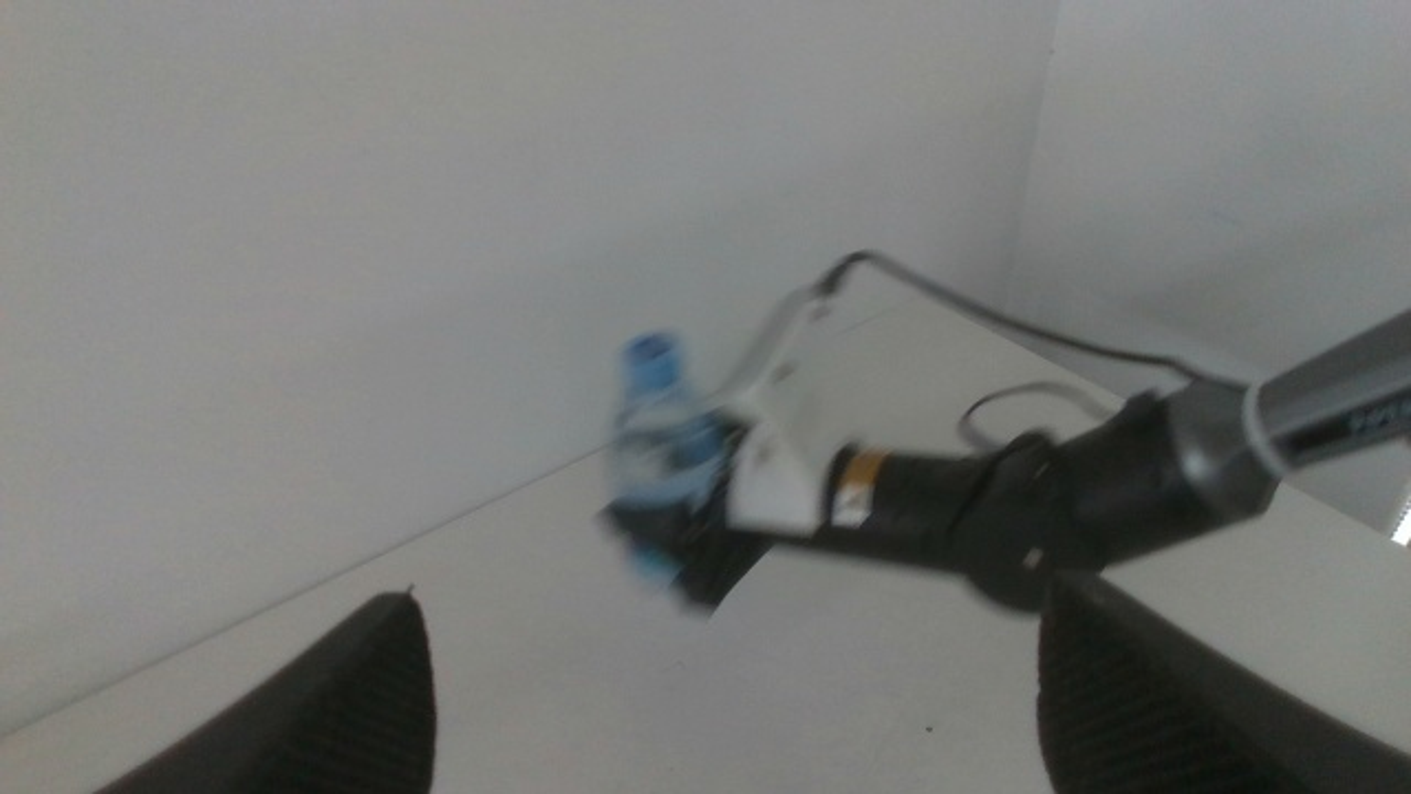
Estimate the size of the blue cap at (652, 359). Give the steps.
Real size: about 2.9 cm
Edges: (650, 334), (655, 389)
Size in the image = sqrt((655 - 650)^2 + (389 - 334)^2) = 55 px
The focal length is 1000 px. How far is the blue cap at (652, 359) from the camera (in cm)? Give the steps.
Distance from the camera = focal length * real size / size in the image = 1000 * 2.9 / 55 = 52.7 cm
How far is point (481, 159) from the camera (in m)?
0.61
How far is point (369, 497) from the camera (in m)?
0.69
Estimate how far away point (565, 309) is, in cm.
70.8
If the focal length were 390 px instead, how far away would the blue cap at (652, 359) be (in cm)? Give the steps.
Distance from the camera = focal length * real size / size in the image = 390 * 2.9 / 55 = 20.6 cm
